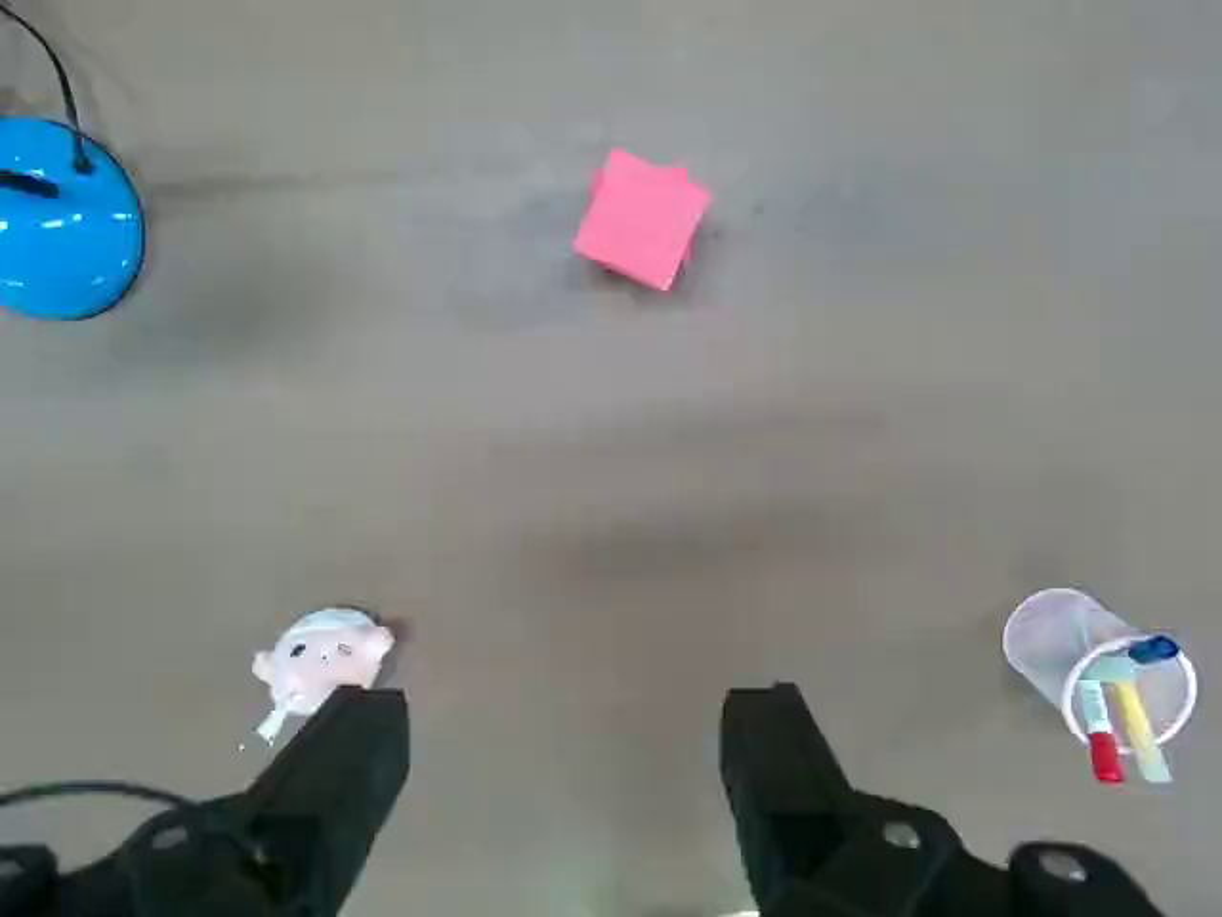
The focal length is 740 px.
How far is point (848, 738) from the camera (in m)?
0.62
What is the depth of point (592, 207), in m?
0.42
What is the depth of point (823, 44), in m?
0.50
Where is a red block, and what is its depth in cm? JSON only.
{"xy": [646, 209], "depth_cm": 41.5}
